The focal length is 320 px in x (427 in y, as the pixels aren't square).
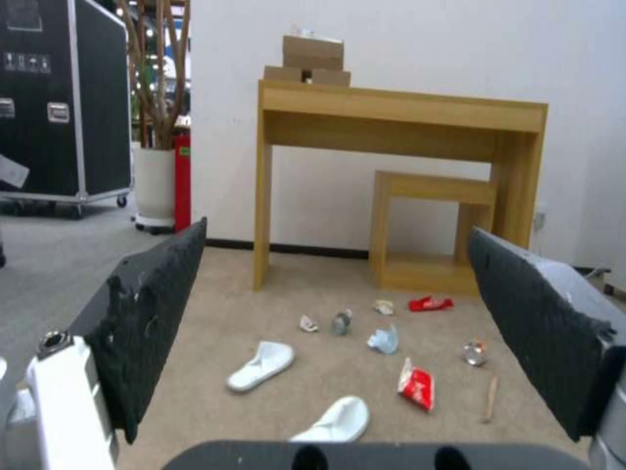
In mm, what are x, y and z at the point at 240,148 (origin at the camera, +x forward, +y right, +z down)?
(2114, -478, -443)

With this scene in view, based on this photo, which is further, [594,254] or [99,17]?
[99,17]

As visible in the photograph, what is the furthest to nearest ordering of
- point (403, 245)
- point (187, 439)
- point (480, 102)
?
point (403, 245)
point (480, 102)
point (187, 439)

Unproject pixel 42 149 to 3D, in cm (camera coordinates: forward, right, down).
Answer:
(244.2, -209.5, -51.1)

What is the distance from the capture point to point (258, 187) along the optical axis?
4.995ft

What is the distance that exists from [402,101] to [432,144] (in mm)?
442

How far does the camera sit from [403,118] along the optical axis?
1.494 meters

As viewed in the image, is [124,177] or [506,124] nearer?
[506,124]

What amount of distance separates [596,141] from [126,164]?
3.842 meters

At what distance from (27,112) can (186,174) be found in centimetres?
134.9

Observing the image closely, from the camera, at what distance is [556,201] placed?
2.160 m

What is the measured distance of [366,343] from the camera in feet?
4.079

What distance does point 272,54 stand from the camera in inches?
79.84

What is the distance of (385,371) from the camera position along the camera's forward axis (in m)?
1.097

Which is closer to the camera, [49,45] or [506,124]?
[506,124]

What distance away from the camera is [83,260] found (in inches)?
70.95

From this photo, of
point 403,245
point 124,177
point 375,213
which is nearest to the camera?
point 375,213

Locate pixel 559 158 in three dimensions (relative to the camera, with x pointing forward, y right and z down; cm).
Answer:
(211.9, 166.6, -40.0)

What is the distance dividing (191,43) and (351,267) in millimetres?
1475

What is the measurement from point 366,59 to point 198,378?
1.724 m

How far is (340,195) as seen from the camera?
2165 mm

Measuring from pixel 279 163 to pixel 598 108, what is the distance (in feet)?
6.961

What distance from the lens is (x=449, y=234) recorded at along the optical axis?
7.139 ft
